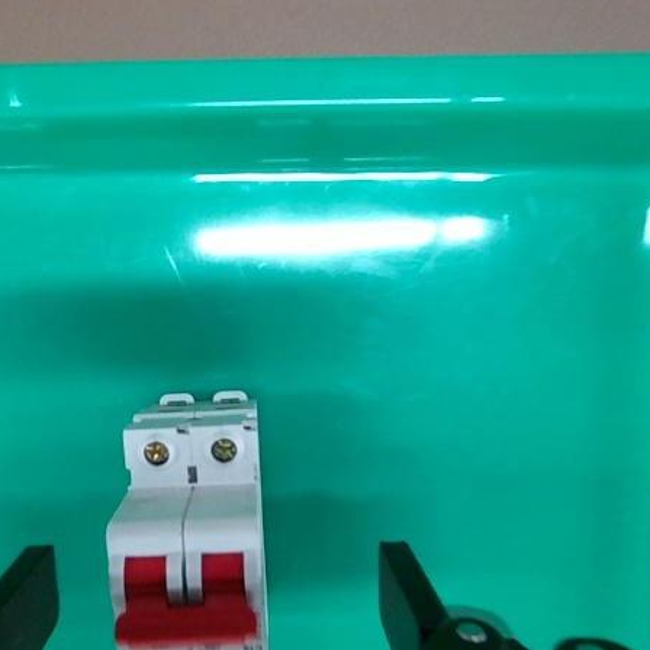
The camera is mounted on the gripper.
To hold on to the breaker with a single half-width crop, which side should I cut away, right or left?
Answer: Right
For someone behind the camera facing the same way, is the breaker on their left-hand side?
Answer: Yes
